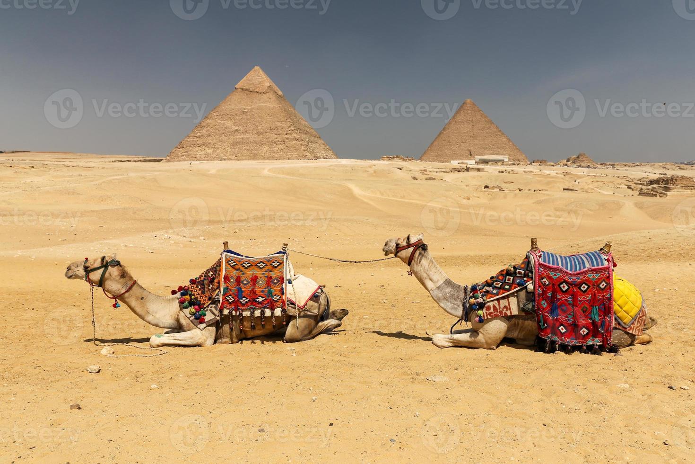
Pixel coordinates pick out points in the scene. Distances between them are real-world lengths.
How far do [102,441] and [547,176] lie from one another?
146ft

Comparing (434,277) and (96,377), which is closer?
(96,377)

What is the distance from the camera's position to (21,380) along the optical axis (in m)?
3.88

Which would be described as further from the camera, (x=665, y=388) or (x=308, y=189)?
(x=308, y=189)

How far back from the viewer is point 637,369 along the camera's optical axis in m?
3.93

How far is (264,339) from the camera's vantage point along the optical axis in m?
5.09

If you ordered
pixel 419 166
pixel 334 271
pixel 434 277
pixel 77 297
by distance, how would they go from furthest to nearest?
1. pixel 419 166
2. pixel 334 271
3. pixel 77 297
4. pixel 434 277

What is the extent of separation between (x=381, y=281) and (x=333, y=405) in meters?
5.25

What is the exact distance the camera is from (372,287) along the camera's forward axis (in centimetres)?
807

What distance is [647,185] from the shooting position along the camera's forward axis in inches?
1475

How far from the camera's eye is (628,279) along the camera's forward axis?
7473mm

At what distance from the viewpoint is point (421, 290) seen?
308 inches

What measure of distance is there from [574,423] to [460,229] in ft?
48.9

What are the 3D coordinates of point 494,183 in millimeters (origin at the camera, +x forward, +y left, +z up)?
(37469, -12301, 4061)

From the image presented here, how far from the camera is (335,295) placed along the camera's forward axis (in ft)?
24.5

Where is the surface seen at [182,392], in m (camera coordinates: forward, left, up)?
(3.65, 1.35, -1.31)

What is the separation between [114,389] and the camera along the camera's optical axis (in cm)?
370

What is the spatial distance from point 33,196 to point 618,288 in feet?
70.6

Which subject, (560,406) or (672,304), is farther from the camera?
(672,304)

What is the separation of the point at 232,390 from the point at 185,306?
1.41m

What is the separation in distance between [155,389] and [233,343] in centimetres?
126

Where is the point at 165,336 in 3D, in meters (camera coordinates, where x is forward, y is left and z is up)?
(4.69, 1.91, -1.10)

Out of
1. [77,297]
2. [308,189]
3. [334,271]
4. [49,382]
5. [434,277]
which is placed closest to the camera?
[49,382]
